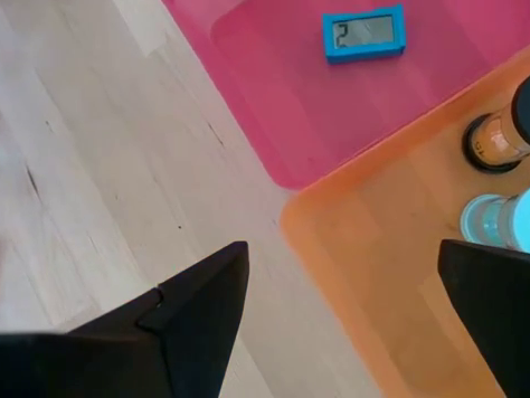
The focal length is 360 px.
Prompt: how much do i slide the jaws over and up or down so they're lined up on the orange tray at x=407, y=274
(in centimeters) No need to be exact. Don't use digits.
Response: right by six centimetres, down by ten centimetres

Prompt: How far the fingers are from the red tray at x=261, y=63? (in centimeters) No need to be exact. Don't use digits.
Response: twenty-four centimetres

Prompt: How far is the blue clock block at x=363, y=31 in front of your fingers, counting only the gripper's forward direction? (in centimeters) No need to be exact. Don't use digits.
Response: twenty-two centimetres

